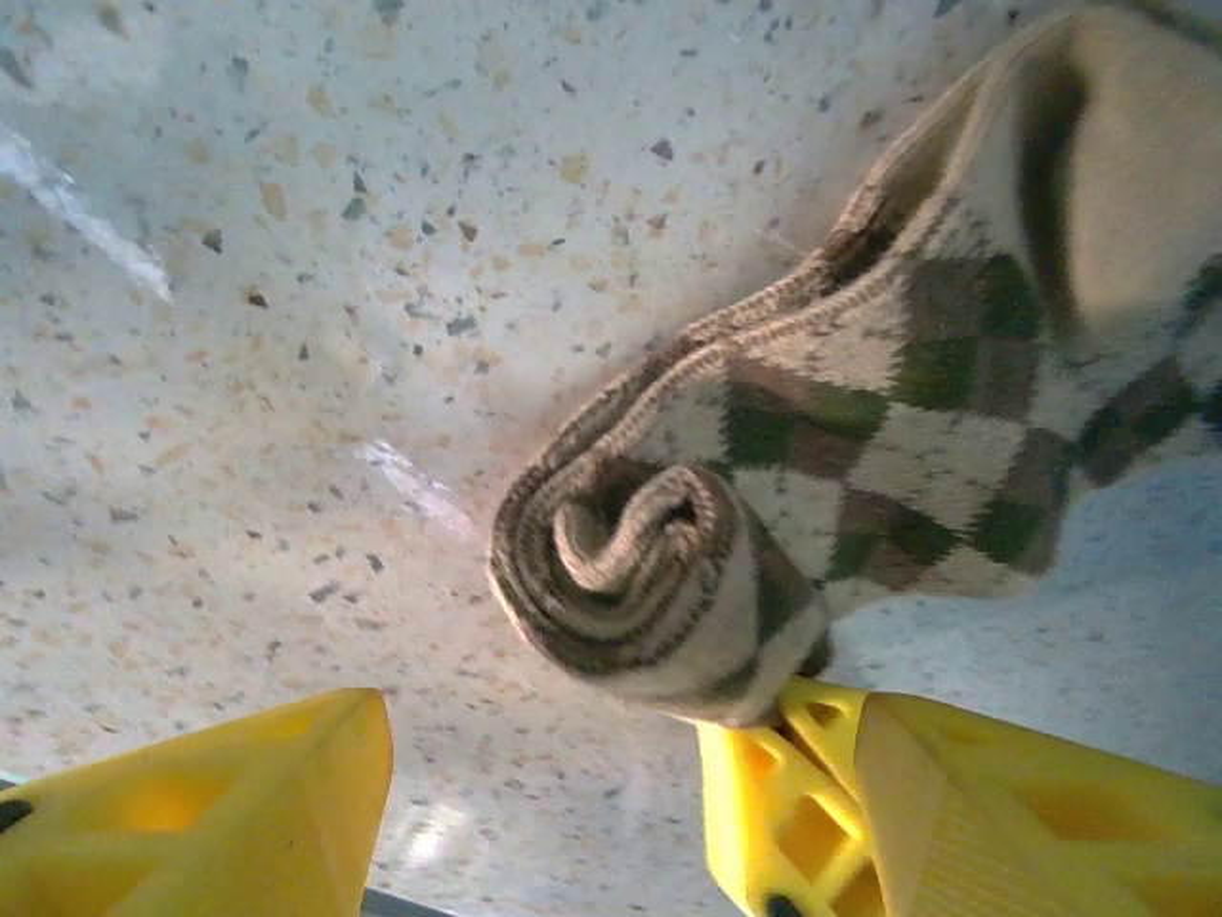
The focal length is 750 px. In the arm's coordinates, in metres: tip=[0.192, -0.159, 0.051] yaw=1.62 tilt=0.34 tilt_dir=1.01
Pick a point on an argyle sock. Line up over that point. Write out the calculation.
Argyle sock: pixel (898, 411)
Where the gripper would land: (590, 635)
Offset right in the image ≈ 0.051 m
Offset up in the image ≈ 0.021 m
Image right, in the arm's axes = (cos(yaw), sin(yaw)) = (cos(1.62), sin(1.62)) = (-0.049, 0.999)
Image up, in the arm's axes = (-sin(yaw), cos(yaw)) = (-0.999, -0.049)
Move = offset right × image right + offset up × image up = 0.051 × (-0.049, 0.999) + 0.021 × (-0.999, -0.049) = (-0.023, 0.050) m
Goal = tip + move = (0.192, -0.159) + (-0.023, 0.050) = (0.169, -0.109) m
Distance to move = √((-0.023)² + 0.050²) = 0.055 m
Already lined up (within 0.02 m)? 0.055 ≥ 0.02, so no
